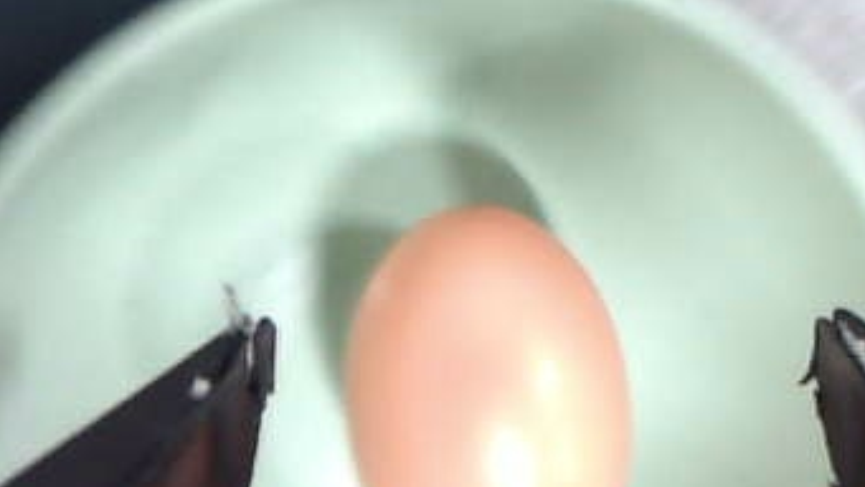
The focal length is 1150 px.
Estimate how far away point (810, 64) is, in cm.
22.8
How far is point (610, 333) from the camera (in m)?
0.184
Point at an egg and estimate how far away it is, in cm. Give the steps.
Position in the image: (485, 361)
Edge pixels: (351, 439), (627, 384)
Size in pixels = √((627 - 351)² + (439 - 384)²) = 281 px
Real size ≈ 4.4 cm
Distance from the camera = focal length × real size / size in pixels = 1150 × 4.4 / 281 = 18.0 cm
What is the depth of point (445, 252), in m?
0.180
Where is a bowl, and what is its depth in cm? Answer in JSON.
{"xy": [338, 90], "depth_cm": 17.9}
